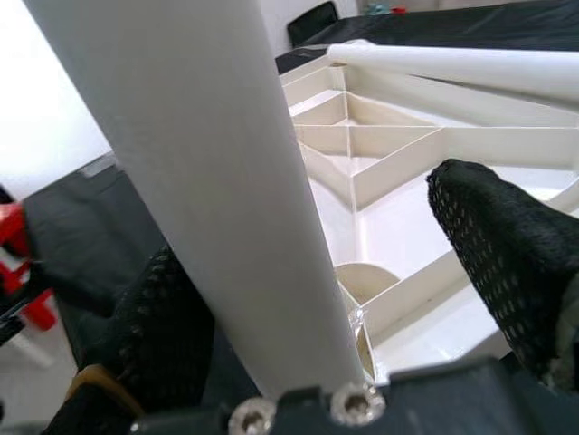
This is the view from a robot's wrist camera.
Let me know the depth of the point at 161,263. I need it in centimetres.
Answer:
7.7 cm
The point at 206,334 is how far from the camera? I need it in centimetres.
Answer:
7.8 cm
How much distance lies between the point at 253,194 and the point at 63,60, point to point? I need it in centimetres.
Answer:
3.6 cm
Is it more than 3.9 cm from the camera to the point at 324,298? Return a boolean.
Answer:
True
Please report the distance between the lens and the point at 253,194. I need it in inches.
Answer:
2.5 in
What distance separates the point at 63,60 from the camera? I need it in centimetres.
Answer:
5.7 cm
